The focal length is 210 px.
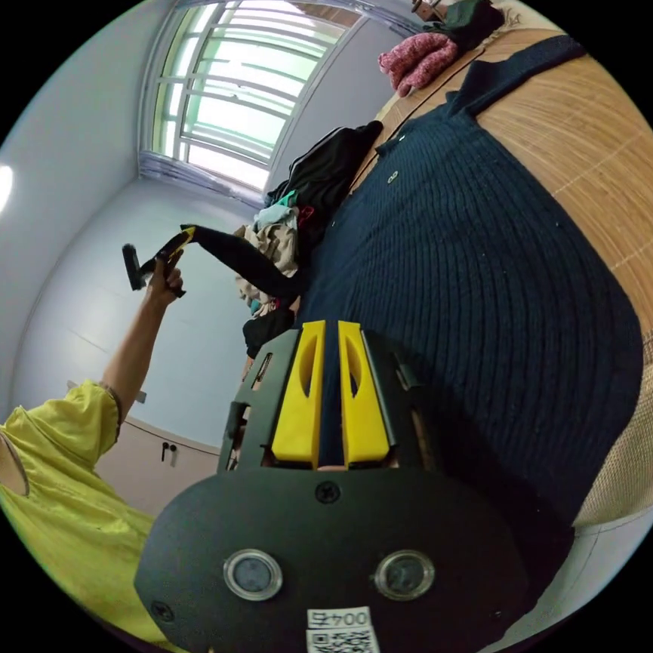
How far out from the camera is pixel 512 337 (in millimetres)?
115

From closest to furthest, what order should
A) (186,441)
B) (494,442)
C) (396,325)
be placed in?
(494,442)
(396,325)
(186,441)

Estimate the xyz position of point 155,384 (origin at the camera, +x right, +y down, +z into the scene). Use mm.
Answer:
(-2117, 700, 2021)

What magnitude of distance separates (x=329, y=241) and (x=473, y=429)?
0.769m

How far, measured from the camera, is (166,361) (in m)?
2.157

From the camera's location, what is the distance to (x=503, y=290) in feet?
0.430

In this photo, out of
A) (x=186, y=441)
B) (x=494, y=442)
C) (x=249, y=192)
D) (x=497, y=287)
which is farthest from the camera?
(x=249, y=192)

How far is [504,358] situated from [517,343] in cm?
1.4

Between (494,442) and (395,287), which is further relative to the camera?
(395,287)

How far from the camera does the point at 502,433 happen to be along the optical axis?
0.097 metres

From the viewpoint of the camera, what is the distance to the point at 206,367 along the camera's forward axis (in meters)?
2.405

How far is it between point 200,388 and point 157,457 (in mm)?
1044

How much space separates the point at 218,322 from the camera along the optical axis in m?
2.592

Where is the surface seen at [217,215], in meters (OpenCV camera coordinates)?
(-1.679, -1.718, 2.748)

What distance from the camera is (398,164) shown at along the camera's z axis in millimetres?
446

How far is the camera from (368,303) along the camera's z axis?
0.323 meters

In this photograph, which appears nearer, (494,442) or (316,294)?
(494,442)

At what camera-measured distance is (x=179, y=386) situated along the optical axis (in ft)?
7.154

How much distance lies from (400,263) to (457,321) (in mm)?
149

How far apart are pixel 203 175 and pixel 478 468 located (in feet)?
12.868

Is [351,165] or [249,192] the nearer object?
[351,165]

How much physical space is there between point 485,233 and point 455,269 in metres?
0.049

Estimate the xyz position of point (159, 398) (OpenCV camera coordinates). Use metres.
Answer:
(-2.059, 0.866, 2.013)
